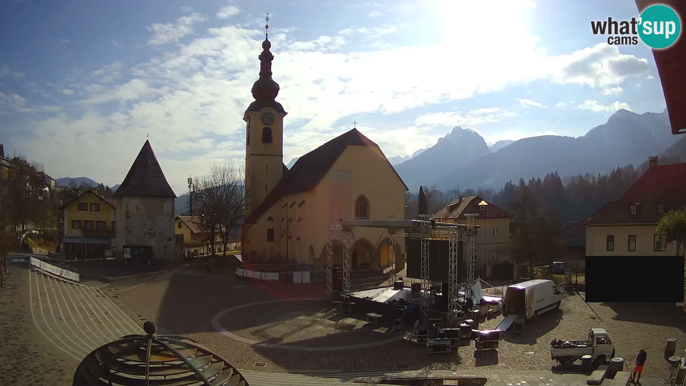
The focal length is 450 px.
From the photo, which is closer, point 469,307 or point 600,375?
point 600,375

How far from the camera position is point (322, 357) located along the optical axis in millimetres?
16000

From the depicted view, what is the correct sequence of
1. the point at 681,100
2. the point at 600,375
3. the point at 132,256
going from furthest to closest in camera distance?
the point at 132,256 > the point at 600,375 > the point at 681,100

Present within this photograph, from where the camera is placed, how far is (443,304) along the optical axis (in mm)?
21422

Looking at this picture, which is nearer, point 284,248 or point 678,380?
point 678,380

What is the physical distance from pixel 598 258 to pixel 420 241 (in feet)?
38.3

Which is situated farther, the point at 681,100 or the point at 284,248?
the point at 284,248

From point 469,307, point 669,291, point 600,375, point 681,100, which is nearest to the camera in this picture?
point 681,100

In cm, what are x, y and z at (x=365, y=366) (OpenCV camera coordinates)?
(76, 580, 1520)

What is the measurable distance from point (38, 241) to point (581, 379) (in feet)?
185

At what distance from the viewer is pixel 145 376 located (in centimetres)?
718

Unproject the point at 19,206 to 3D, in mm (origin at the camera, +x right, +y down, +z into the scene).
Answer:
(-32311, 1302, 45281)

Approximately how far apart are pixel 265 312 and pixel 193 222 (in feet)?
108

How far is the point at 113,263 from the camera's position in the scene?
132 ft

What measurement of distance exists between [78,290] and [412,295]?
19.4 metres

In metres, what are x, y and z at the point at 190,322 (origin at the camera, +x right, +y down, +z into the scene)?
(-6.97, 5.91, 20.75)

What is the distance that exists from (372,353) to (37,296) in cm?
1711

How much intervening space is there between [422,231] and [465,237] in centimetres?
753

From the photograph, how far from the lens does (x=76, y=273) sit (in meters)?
30.1

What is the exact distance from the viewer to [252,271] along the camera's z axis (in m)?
33.3

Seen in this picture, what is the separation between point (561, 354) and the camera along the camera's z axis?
14836 mm

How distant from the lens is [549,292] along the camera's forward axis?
22.5 m

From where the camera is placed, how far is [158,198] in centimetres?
4216
